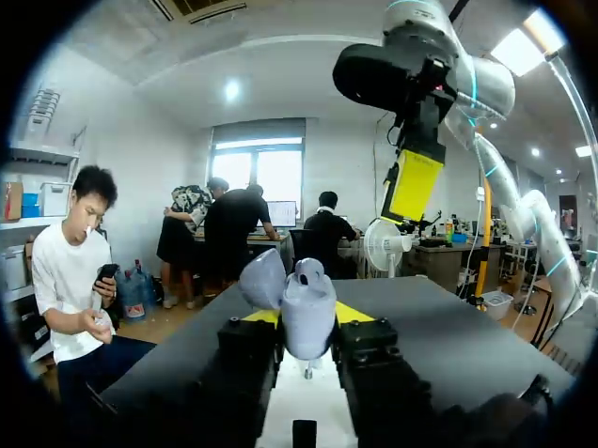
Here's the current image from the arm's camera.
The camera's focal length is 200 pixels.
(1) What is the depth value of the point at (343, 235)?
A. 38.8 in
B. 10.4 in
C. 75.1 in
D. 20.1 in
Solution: C
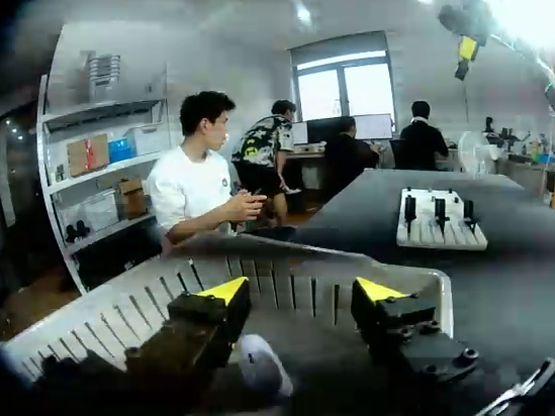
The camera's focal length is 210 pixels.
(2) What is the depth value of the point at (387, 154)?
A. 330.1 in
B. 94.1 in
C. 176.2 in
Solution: B
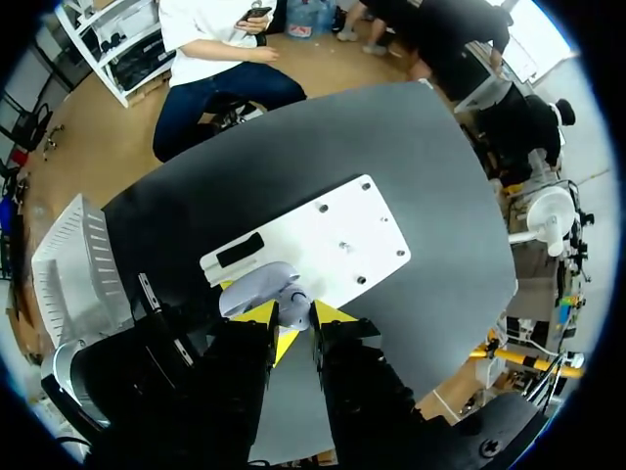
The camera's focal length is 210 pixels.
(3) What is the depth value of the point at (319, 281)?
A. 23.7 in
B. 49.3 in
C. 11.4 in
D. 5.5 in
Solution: C
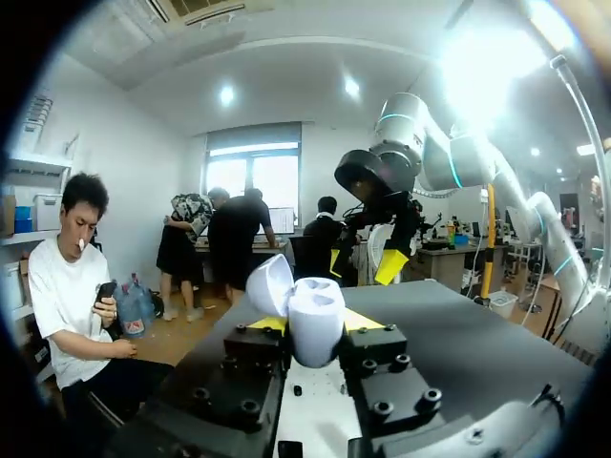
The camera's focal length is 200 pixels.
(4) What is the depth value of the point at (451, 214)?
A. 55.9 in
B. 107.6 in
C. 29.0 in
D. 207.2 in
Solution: B
